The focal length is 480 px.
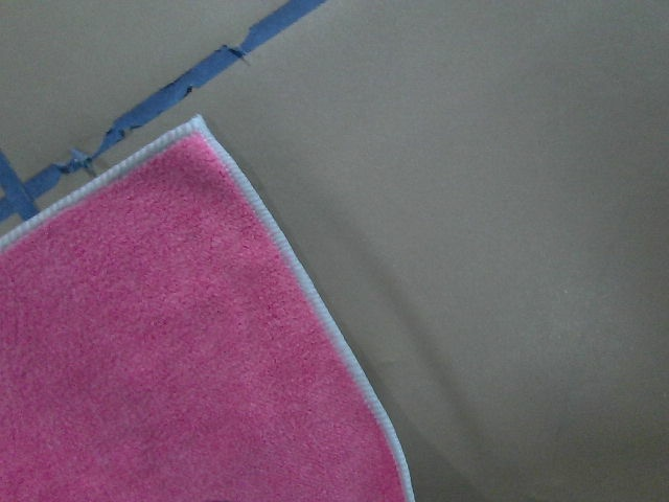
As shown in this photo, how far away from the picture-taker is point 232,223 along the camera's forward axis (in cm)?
23.3

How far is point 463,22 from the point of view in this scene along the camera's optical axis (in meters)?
0.23

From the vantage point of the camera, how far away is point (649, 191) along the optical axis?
0.23 meters

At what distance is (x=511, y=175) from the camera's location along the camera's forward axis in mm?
231

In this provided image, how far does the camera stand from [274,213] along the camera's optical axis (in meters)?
0.23

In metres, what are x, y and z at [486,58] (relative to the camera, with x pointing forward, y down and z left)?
(0.231, -0.092, -0.072)

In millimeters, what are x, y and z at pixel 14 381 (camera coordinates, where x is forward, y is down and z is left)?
(235, 64, 157)

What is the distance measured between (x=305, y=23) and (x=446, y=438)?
0.692 ft

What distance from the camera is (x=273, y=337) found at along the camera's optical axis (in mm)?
232

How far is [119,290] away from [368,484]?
152 mm

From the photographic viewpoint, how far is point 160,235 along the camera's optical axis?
235mm

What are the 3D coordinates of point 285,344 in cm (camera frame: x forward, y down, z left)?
(23.2, 4.6, 2.4)

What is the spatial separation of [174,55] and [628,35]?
0.22m

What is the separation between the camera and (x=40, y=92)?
0.779 feet

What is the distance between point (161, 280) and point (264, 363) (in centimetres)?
6.4

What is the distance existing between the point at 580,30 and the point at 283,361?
0.21 m

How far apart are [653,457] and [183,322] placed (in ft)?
0.76

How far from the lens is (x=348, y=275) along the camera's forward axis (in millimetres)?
233
